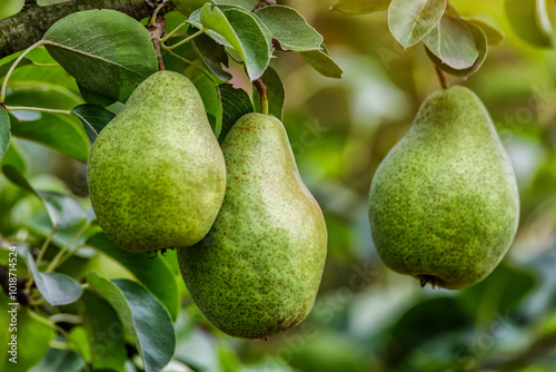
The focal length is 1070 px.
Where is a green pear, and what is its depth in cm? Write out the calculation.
Pixel: (258, 238)
Edges: (249, 336), (269, 116)
Size in pixels = sqrt((269 - 249)^2 + (336 - 116)^2) = 221 px
Physical size ≈ 10.3 cm
Distance from the camera = focal length * physical size / size in pixels = 1070 * 10.3 / 221 = 49.9 cm
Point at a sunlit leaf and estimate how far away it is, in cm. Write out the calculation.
Pixel: (103, 51)
Edges: (49, 29), (155, 71)
Size in pixels = sqrt((155 - 49)^2 + (71 - 29)^2) = 114 px
Physical size ≈ 5.4 cm
Distance from the camera = focal length * physical size / size in pixels = 1070 * 5.4 / 114 = 50.7 cm
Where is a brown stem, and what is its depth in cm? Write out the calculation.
Pixel: (157, 37)
Edges: (157, 16), (160, 70)
Size in pixels = sqrt((160 - 157)^2 + (70 - 16)^2) = 54 px
Physical size ≈ 2.6 cm
Distance from the camera = focal length * physical size / size in pixels = 1070 * 2.6 / 54 = 51.5 cm
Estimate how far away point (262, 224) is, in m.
0.49
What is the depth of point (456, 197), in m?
0.57
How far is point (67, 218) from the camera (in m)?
0.66
